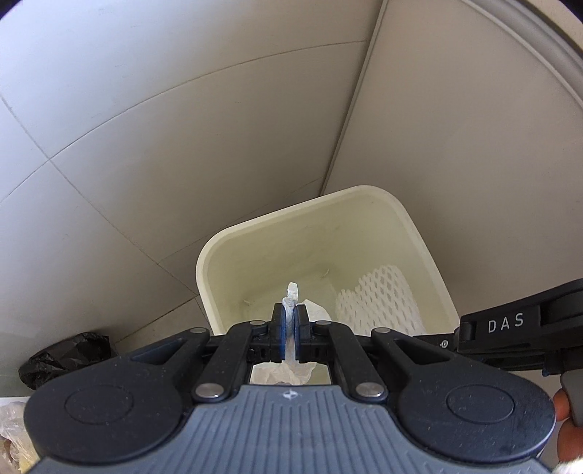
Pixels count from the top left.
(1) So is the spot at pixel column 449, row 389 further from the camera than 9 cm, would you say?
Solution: No
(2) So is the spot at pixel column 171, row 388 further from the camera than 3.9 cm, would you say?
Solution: Yes
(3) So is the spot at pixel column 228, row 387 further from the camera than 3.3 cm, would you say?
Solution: Yes
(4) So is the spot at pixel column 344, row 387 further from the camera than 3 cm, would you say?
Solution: Yes
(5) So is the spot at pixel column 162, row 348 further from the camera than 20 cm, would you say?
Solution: No
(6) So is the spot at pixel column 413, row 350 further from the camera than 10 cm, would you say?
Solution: No
